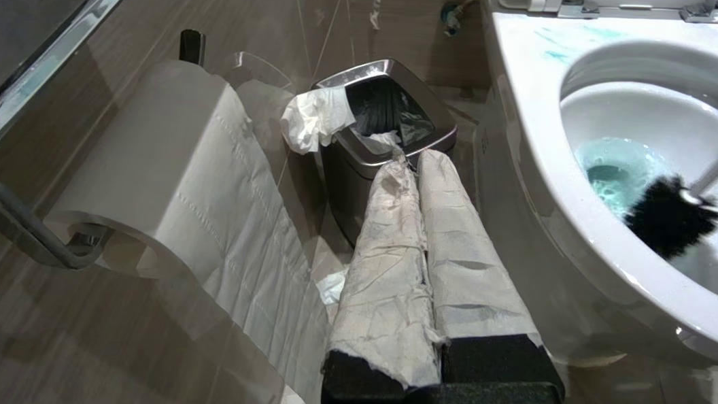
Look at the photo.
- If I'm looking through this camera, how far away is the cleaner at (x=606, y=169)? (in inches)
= 26.4
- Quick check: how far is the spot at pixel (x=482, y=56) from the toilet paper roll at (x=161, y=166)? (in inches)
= 38.4
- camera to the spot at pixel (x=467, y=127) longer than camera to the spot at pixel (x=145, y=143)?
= yes
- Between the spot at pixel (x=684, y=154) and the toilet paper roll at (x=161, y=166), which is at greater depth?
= spot at pixel (x=684, y=154)
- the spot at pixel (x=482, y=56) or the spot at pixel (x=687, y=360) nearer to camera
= spot at pixel (x=687, y=360)
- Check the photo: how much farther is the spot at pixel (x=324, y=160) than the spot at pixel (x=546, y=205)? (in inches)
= 11.1
